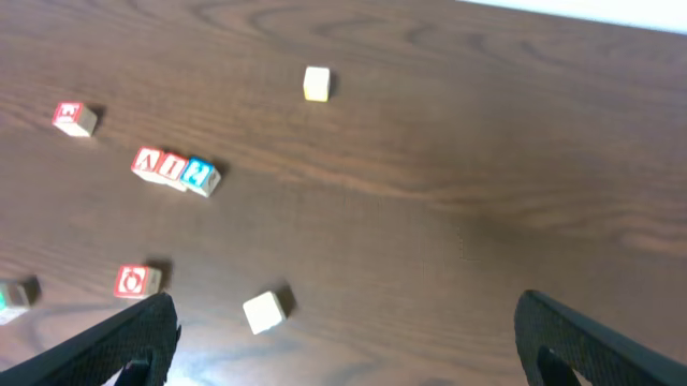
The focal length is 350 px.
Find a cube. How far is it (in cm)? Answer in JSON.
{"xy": [75, 119], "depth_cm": 42.6}
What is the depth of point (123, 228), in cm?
40.7
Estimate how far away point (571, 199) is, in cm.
41.9
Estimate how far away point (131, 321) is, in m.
0.077
